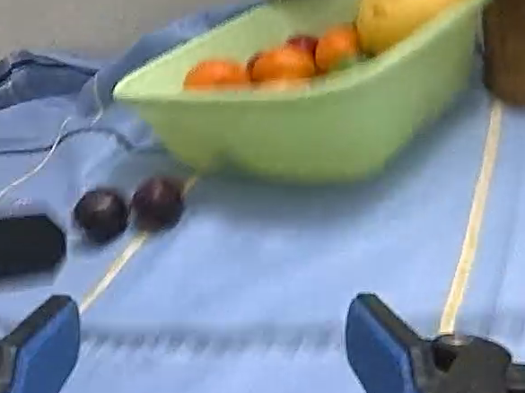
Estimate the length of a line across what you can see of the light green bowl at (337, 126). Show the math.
Real size ≈ 17.9 cm
Opposite edges: (143, 116), (473, 64)
Size in pixels = √((473 - 143)² + (116 - 64)²) = 334 px
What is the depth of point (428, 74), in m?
0.31
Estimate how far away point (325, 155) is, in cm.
30.9
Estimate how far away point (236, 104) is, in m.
0.32
